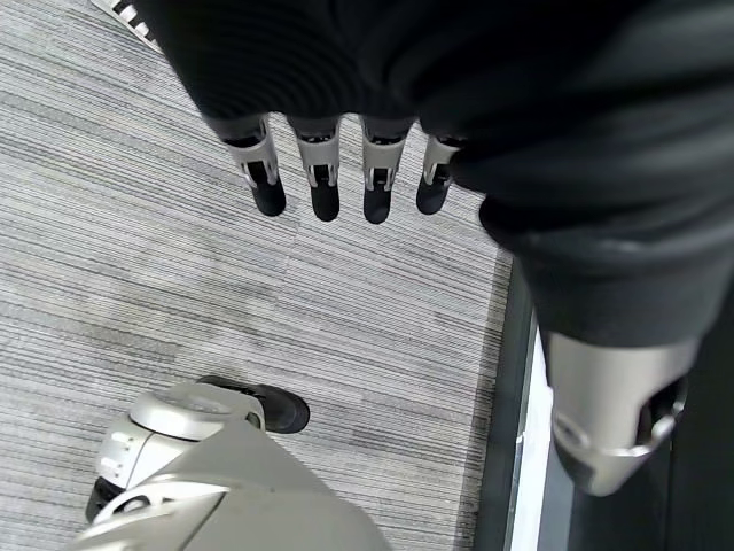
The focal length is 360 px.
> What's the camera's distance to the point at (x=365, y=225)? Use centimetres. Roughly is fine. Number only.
69
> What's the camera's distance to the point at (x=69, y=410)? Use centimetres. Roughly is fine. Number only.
50
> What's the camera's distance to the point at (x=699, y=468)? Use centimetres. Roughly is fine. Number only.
60
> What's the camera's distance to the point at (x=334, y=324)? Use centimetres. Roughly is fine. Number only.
64
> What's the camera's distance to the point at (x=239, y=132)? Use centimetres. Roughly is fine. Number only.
11
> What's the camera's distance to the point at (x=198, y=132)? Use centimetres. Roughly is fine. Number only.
61
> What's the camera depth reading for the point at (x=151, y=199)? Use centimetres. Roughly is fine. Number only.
57
